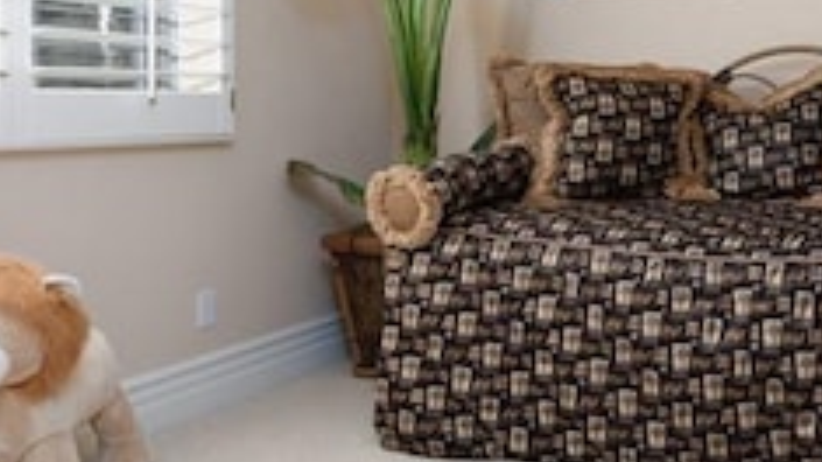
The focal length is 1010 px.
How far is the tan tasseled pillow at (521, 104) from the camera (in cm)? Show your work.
Edges: (517, 58), (517, 139)
Actual size ~ 24.9 cm
Size in the image = 139 - 58 = 81 px
Distance = focal length * actual size / size in the image = 1010 * 24.9 / 81 = 310.5 cm
